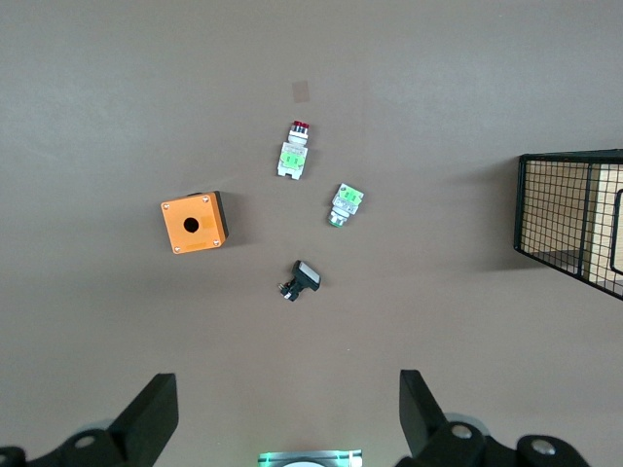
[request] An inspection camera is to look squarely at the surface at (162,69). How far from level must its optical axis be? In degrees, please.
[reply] 90
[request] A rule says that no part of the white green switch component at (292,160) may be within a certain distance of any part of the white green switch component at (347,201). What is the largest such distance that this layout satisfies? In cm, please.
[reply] 5.9
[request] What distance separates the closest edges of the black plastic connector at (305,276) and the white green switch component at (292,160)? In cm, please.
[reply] 13.0
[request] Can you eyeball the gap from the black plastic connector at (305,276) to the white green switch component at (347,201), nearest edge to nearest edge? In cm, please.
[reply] 7.6
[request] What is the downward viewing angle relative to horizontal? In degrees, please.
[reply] 77
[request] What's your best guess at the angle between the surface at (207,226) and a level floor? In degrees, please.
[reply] 2
